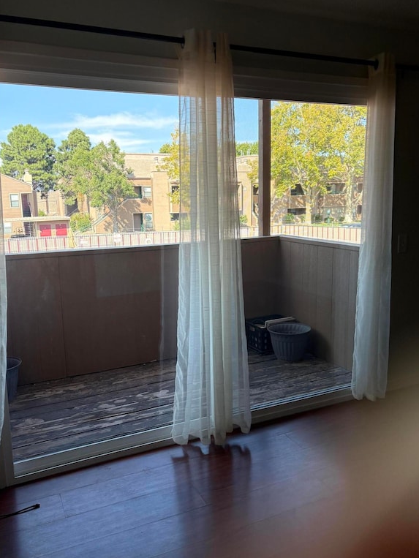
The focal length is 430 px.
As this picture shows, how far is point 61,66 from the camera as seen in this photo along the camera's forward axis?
6.95 ft

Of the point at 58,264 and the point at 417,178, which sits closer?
the point at 58,264

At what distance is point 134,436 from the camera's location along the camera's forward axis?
2609mm

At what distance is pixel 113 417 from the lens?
268 centimetres

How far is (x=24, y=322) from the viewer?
236cm

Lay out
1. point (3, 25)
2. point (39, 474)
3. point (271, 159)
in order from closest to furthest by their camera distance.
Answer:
point (3, 25) → point (39, 474) → point (271, 159)

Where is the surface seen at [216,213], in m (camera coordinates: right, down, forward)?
(0.04, -0.37, 2.40)

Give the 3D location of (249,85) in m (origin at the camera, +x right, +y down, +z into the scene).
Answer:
(0.24, -1.17, 2.58)

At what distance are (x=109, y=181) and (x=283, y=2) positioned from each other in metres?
1.45

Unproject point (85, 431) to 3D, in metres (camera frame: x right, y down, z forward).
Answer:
(-0.75, 0.92, 2.60)

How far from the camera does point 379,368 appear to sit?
10.2 feet

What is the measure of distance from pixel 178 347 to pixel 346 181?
66.2 inches

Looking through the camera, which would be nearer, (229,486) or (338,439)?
(229,486)

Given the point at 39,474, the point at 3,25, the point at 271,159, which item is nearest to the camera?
the point at 3,25

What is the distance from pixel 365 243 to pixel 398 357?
1.01 m

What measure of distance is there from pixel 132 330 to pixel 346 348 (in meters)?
1.64

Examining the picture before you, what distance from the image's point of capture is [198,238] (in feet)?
7.92

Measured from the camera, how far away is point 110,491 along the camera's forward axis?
2227 millimetres

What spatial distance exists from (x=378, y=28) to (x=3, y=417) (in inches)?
129

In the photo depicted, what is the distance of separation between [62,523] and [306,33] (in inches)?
120

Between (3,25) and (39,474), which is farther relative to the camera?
(39,474)

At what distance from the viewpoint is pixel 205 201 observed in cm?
238

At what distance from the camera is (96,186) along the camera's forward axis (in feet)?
7.77
